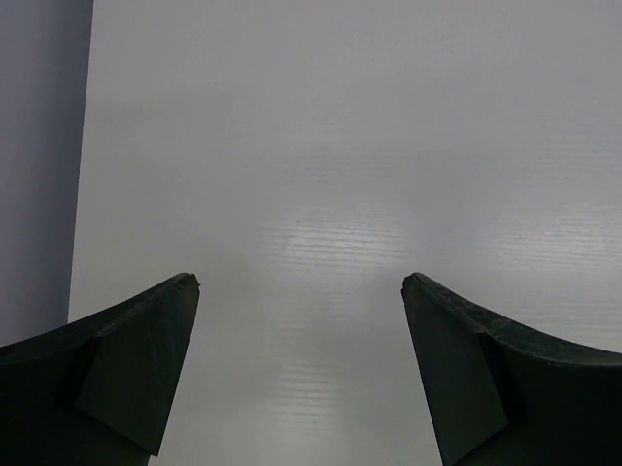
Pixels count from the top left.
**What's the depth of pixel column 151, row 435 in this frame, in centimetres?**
Estimated at 11.1 centimetres.

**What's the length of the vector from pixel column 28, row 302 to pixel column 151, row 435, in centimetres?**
Looks like 27.6 centimetres.

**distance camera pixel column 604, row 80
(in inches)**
Close to 9.8 inches.

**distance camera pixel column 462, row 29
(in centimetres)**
About 26.9 centimetres from the camera.

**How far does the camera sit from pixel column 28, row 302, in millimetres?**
Maybe 312 millimetres.

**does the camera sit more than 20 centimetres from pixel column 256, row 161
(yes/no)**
Yes

